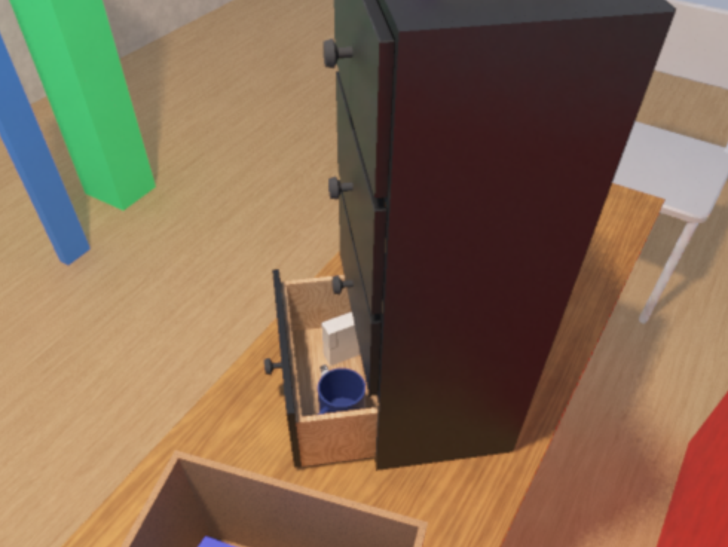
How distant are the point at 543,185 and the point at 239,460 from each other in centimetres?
61.7

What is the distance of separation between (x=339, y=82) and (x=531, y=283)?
0.339m

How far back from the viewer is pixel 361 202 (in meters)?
0.698

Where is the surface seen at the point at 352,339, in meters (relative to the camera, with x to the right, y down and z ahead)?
(-0.019, 0.112, 1.044)

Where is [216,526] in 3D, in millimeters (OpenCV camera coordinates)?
(-201, 345, 819)

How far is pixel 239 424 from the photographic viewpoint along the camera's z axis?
991 mm

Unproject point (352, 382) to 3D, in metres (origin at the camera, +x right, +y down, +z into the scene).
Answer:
(-0.017, 0.172, 0.974)

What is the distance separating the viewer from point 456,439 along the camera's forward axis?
0.905m

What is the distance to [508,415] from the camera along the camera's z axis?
2.893 ft

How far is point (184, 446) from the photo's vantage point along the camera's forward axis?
959 millimetres

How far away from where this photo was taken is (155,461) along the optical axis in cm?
93.9

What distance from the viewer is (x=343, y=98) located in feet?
2.521

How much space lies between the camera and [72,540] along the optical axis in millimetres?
846

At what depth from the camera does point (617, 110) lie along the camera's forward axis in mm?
564
